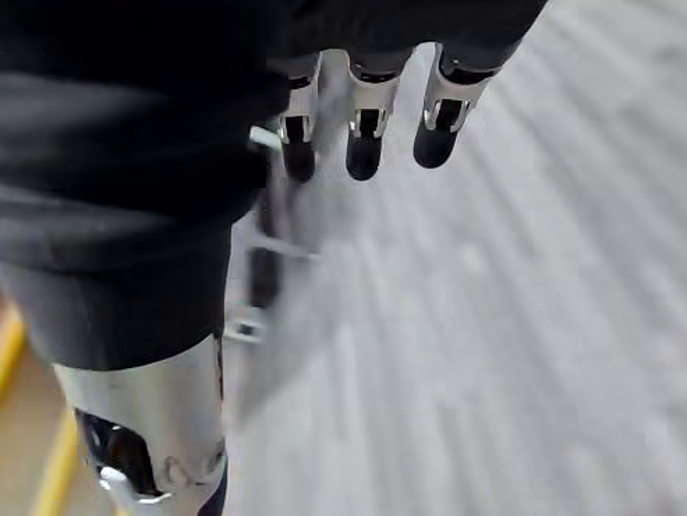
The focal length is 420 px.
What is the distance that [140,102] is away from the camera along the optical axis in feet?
0.134

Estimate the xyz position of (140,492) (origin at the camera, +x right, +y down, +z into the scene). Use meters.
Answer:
(-0.044, 0.051, 0.087)

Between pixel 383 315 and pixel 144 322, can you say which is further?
pixel 383 315

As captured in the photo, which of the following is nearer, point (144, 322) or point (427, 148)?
point (144, 322)

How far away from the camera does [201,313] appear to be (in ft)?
0.204

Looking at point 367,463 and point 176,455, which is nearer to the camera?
point 176,455

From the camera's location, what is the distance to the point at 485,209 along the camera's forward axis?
34.26 inches

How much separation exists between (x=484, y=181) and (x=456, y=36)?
0.879 m

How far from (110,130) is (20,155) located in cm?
1.1

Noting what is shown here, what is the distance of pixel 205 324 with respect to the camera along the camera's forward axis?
0.065 metres

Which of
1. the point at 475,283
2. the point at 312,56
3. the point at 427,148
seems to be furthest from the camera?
the point at 475,283

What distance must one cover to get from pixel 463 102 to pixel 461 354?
718mm

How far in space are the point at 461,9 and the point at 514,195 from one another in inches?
33.11

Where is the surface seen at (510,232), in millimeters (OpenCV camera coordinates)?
(304, -48, 816)

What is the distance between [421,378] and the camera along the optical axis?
0.848 metres

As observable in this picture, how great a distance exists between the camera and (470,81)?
124 millimetres

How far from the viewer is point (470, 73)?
0.364 feet

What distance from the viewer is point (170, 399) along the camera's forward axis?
0.229 ft

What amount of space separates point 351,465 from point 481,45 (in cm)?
95.2

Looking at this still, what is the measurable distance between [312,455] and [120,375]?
100.4 cm

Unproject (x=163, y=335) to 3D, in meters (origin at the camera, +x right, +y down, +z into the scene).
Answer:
(-0.026, 0.011, 0.059)

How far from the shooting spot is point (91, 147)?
41 mm

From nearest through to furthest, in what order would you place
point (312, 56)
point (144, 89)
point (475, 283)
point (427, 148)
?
point (144, 89), point (312, 56), point (427, 148), point (475, 283)
